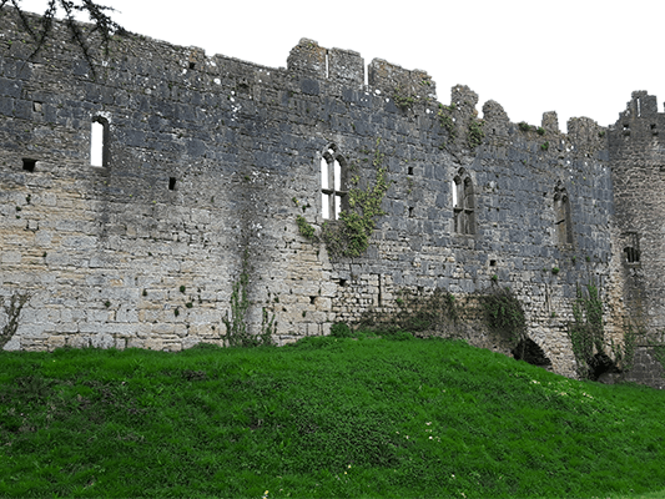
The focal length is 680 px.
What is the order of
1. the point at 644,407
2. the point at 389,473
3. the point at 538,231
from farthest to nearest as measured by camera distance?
the point at 538,231 → the point at 644,407 → the point at 389,473

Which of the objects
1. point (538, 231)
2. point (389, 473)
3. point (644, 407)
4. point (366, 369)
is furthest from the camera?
point (538, 231)

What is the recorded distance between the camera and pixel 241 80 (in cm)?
1691

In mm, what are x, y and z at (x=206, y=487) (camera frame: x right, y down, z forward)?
(-1709, 3230, 9348)

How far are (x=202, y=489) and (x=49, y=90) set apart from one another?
372 inches

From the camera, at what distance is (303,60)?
58.6 ft

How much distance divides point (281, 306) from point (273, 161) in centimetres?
359

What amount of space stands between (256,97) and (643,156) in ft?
44.3

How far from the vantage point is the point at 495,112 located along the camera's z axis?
20.8 m

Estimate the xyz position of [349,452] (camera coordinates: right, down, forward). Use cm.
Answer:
(28, 321, 1079)

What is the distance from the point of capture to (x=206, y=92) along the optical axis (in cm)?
1640

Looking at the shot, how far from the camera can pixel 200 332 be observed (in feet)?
50.6

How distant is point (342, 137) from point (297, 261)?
363 cm

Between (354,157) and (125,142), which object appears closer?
(125,142)

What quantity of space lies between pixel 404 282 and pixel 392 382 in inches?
199

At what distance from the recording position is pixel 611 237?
73.3 ft

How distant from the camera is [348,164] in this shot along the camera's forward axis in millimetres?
18013

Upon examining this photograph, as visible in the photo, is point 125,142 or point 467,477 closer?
point 467,477

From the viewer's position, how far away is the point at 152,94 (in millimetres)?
15720

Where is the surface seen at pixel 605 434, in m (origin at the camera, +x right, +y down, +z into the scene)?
(5.53, 3.75, 13.60)

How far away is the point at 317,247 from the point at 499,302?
5.83 m

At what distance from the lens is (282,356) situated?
14.2 m
